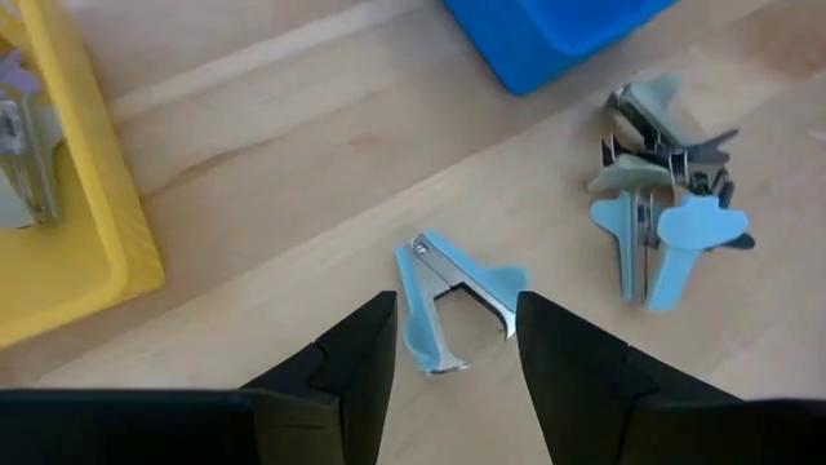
Q1. Is the yellow basket at (78,221) leftwards compared to the claw?
A1. yep

Q2. how far in front of the tool tip is the blue basket at (555,36), along the approach
A rough figure will do.
A2. 0.07 m

Q3. Align with the blue basket at (555,36): left or right?
A3. right

Q4. In the direction the gripper is pointing, how far off is the yellow basket at (78,221)? A rough figure will do.
A4. 0.06 m

Q5. State the up/down offset of the blue basket at (555,36) from the gripper's pointing line in the tool frame. A rough figure will do.
A5. 0.07 m up

Q6. With 0.03 m more along my pointing direction, would I still be short of the single light-blue stapler remover at (427,284)?
A6. yep

